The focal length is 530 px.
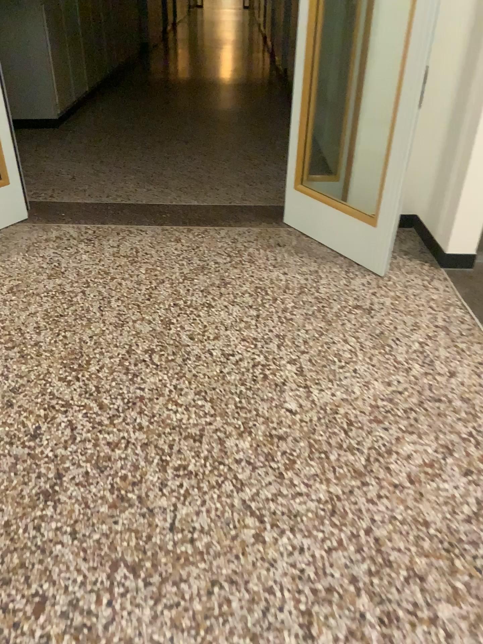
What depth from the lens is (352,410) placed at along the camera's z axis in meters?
2.09

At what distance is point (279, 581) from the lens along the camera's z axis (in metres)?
1.49

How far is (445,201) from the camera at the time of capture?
302 centimetres

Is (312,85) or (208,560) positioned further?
(312,85)

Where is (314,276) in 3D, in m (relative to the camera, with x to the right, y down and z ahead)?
(0.41, -0.21, 2.99)

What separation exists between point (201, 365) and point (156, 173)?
2603 millimetres

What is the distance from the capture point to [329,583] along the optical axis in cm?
149

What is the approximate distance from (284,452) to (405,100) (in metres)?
1.71

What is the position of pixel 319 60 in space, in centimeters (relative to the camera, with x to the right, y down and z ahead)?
(50, -160, 335)

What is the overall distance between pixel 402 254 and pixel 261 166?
6.01 feet

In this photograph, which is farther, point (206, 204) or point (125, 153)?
point (125, 153)

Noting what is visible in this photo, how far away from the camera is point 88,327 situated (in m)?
2.52

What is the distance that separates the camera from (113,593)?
146cm

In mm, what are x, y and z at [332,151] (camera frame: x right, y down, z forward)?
(621, -1113, 3621)

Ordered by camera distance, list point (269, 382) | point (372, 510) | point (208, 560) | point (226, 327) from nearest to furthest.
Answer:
point (208, 560) → point (372, 510) → point (269, 382) → point (226, 327)

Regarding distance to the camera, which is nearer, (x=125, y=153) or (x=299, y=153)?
(x=299, y=153)

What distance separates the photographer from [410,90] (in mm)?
2455

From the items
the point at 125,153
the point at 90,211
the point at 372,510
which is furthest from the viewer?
the point at 125,153

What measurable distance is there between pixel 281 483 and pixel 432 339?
113 cm

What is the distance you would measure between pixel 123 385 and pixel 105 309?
1.97 ft

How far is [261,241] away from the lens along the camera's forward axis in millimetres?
3375

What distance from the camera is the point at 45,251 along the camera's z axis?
3.20m

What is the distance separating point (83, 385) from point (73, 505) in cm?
59
